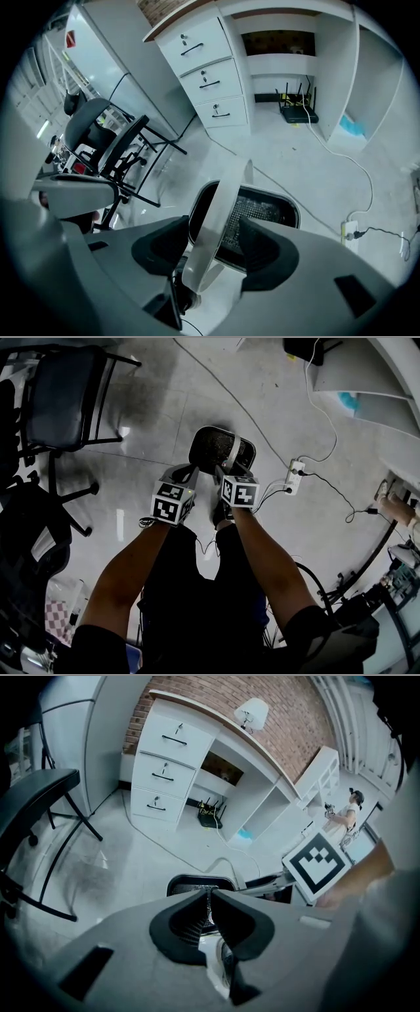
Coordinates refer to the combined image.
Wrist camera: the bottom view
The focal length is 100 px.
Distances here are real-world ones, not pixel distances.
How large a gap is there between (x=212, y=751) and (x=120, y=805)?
0.89m

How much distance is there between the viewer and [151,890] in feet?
1.34

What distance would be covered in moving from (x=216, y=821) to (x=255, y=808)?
0.45m

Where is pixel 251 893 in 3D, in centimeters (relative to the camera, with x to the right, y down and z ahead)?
(6.6, 8.2, 14.1)

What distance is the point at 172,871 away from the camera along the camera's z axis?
53.0cm

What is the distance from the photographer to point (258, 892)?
0.13m

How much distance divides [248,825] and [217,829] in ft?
1.33

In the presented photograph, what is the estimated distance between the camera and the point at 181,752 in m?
0.35

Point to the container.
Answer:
[196,885]

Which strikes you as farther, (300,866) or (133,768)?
(133,768)

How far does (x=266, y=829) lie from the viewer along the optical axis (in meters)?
0.94

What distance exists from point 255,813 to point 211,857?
769 mm

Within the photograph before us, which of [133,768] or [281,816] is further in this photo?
[281,816]

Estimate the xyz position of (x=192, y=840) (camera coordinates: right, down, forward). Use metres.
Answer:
(-0.137, -0.010, 0.763)

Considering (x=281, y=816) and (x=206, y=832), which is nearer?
(x=206, y=832)

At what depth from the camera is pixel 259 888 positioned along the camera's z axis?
0.458 feet

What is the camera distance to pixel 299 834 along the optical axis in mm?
1085

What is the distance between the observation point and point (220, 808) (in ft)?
3.81
